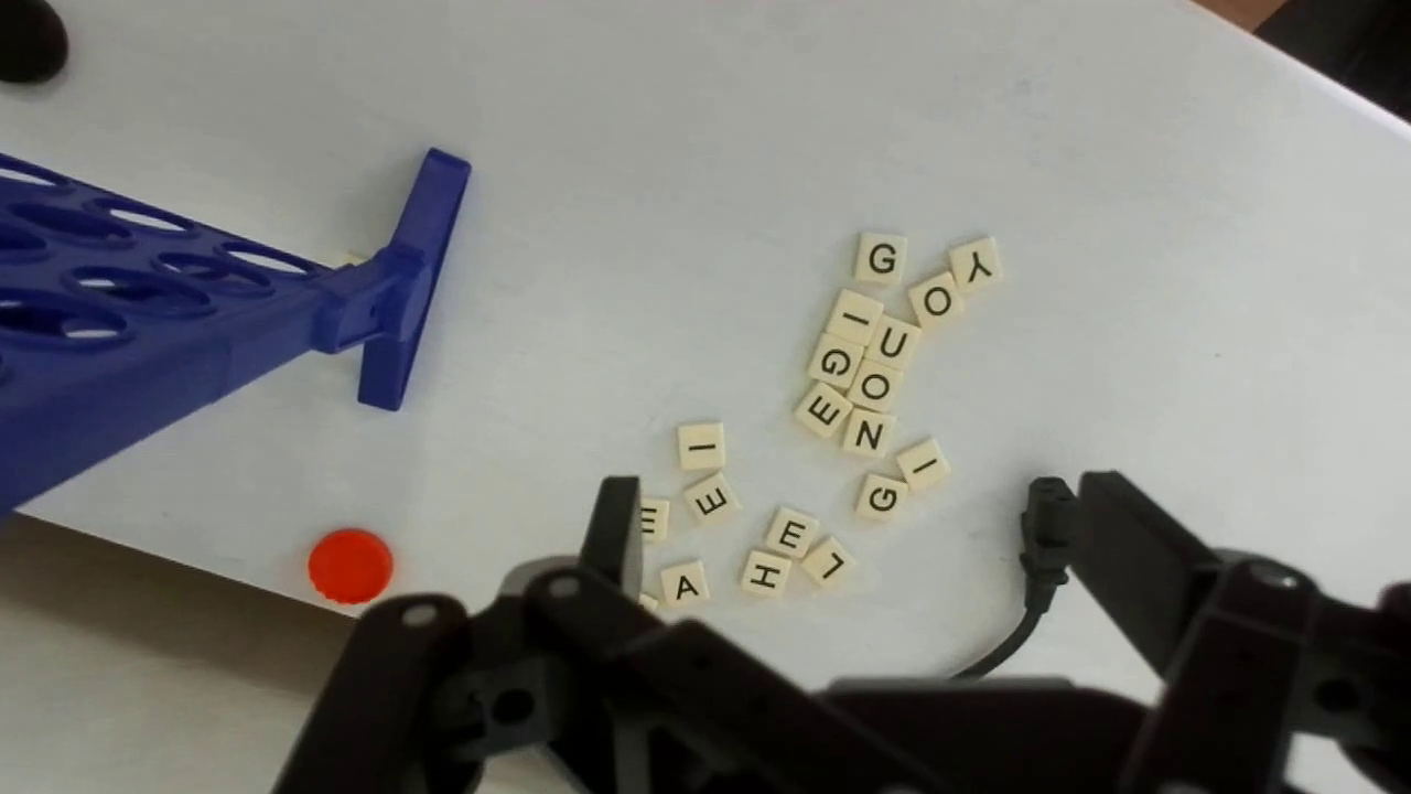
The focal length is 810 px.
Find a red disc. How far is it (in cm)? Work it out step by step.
Pixel: (352, 567)
Edges: (305, 566), (392, 566)
Size in pixels = 392 − 305 = 87 px
Real size ≈ 3.5 cm
Distance = focal length × real size ÷ size in pixels = 810 × 3.5 ÷ 87 = 32.6 cm
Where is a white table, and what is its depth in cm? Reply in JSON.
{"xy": [1212, 221], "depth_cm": 32.4}
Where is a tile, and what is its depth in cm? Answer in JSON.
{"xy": [686, 586], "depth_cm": 35.0}
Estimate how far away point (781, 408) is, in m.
0.33
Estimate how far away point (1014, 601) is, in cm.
36.6
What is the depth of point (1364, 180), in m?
0.32
